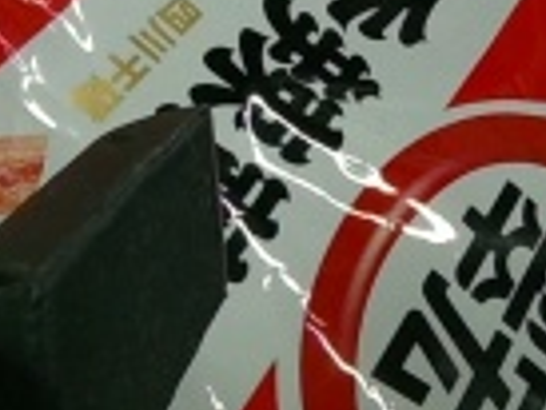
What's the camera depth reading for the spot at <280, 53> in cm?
Estimated at 15.1 centimeters.
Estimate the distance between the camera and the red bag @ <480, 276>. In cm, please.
13.9 centimeters.
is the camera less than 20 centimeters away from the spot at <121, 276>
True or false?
True
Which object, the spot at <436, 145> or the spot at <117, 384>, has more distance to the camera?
Farther: the spot at <436, 145>
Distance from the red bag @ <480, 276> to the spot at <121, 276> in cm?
About 7.6 centimeters apart.
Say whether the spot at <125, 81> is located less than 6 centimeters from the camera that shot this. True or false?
False
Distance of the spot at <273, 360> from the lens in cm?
Close to 13.2 centimeters.
